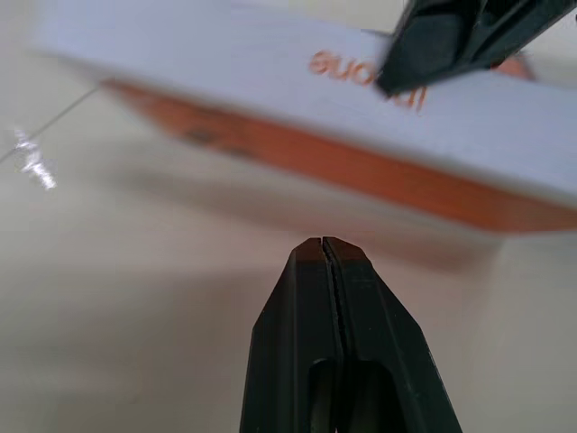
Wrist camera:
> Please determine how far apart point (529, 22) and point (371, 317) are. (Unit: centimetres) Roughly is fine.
9 cm.
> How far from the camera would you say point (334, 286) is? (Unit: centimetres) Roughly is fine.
7 cm.
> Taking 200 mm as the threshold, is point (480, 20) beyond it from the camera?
No.
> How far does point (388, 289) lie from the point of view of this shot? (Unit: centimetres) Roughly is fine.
7 cm.
